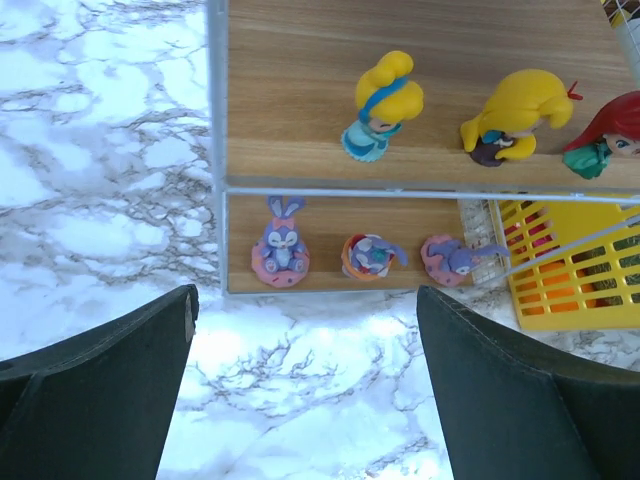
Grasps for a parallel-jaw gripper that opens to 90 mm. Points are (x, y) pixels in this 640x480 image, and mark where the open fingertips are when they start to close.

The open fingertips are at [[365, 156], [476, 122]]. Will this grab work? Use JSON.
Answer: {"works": false, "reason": "slips"}

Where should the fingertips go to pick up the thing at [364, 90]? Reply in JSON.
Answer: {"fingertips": [[331, 91], [426, 143]]}

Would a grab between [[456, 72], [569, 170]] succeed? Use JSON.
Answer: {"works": true}

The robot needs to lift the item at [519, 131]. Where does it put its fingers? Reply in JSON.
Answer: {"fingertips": [[457, 77], [560, 174]]}

